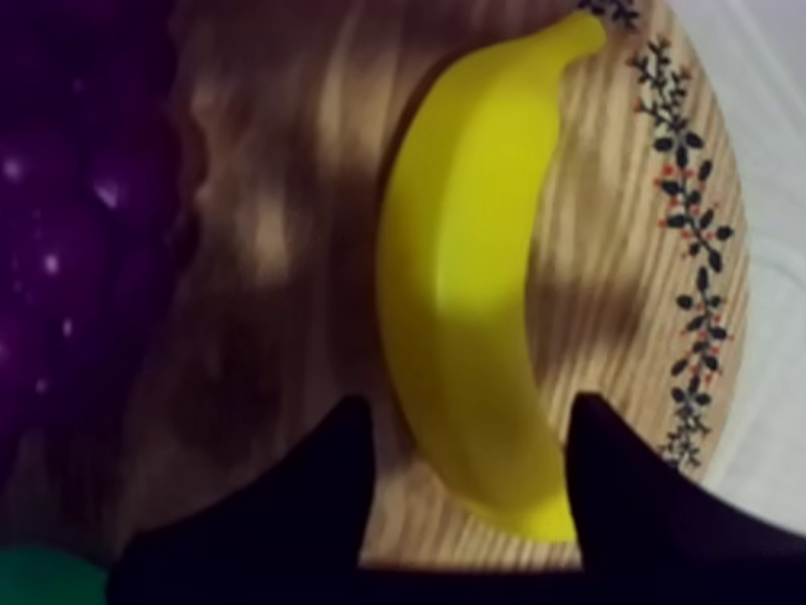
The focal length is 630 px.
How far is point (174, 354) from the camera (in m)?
0.133
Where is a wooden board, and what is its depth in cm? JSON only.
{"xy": [283, 242], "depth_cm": 13.9}
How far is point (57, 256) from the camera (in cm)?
7.6
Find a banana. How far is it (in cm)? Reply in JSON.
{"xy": [468, 274], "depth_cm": 12.7}
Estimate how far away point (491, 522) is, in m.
0.157
